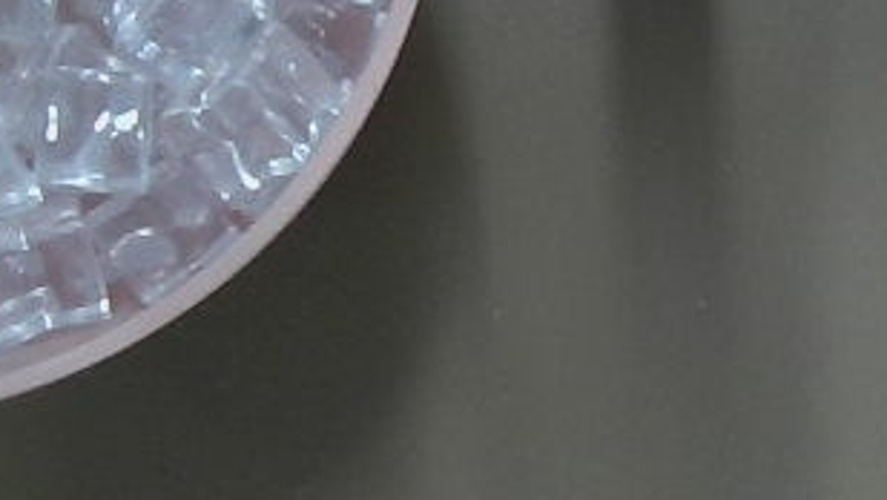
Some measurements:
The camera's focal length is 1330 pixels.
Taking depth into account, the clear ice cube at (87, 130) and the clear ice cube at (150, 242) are 25 mm apart.
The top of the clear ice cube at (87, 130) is 66 mm above the work surface.
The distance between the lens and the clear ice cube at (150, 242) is 251 mm.
